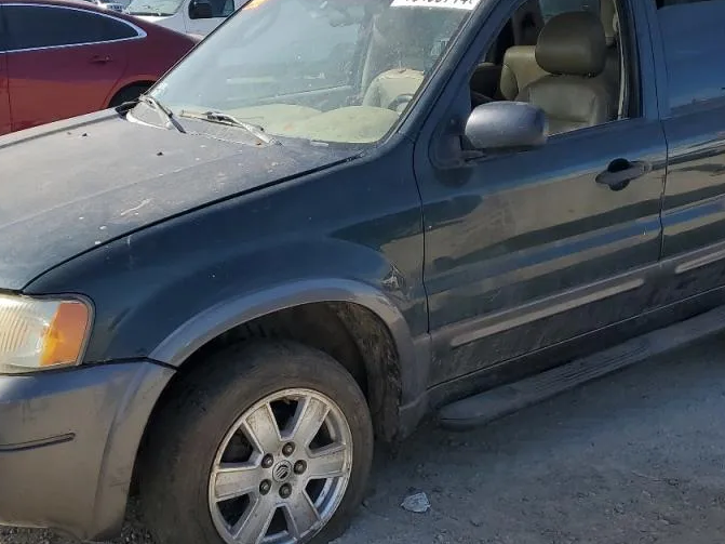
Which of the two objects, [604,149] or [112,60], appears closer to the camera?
[604,149]

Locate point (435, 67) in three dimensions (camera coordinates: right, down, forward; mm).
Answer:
(250, -697, 3683)

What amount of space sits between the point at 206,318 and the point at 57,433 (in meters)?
0.49

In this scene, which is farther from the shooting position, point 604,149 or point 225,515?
point 604,149

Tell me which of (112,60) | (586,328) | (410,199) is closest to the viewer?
(410,199)

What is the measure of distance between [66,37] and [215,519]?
727cm

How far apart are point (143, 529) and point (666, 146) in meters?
2.39

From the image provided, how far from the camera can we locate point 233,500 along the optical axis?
3.32 meters

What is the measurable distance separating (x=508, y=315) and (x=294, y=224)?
3.13 feet

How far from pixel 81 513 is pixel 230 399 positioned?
506mm

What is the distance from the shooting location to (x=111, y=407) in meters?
2.88

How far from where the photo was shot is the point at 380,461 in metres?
4.14

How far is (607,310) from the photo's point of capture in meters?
4.14

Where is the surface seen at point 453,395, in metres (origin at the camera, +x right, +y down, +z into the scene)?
(0.31, 0.43, 3.77)

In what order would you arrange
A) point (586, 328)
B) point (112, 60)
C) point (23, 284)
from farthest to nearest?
1. point (112, 60)
2. point (586, 328)
3. point (23, 284)

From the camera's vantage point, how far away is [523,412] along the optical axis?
458cm

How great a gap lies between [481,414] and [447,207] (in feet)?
2.42

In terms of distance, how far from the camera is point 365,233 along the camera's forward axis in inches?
131

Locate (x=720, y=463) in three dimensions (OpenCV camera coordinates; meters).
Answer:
(1.35, 0.72, 4.11)

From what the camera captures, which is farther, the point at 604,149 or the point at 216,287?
the point at 604,149

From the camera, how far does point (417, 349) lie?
3.54 m

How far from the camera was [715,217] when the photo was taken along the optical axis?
442cm

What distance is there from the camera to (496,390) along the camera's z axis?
3.86 meters
